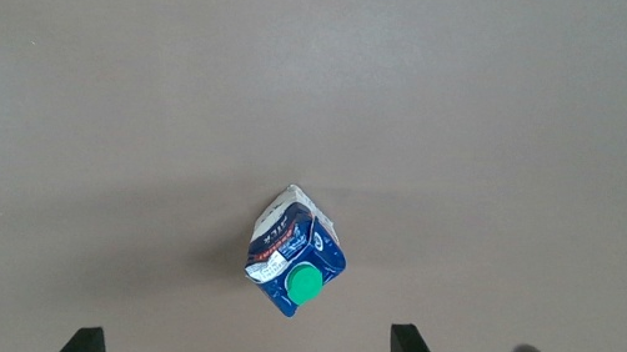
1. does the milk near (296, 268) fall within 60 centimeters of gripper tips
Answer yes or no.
Yes.
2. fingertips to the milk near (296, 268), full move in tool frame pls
2.8 centimeters right / 6.9 centimeters down / 25.8 centimeters forward.
